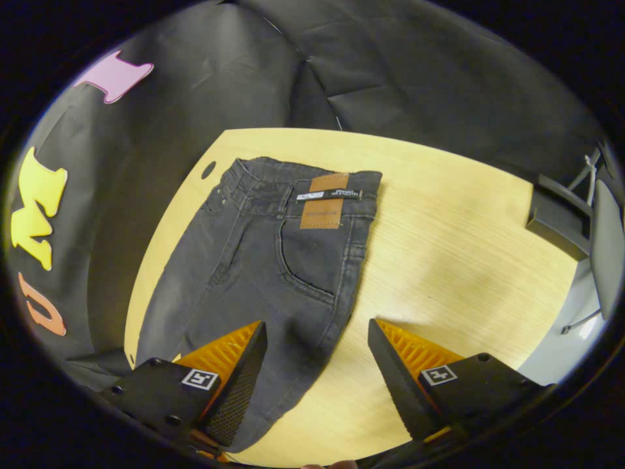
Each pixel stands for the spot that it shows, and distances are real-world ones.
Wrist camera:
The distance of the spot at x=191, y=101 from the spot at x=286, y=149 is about 0.43 m.
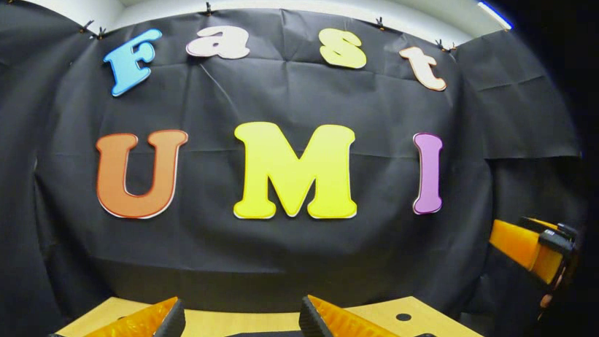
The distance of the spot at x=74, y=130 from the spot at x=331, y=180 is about 0.91 m.
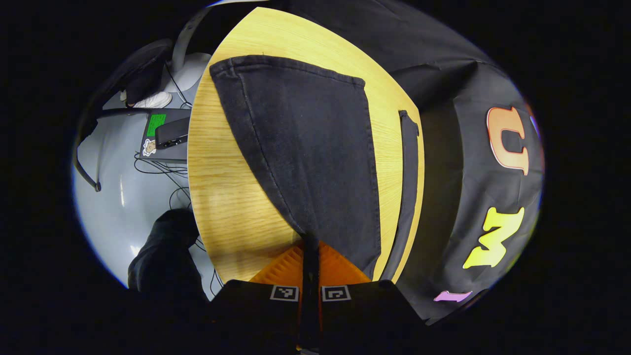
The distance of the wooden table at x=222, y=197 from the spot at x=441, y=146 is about 0.86 m.
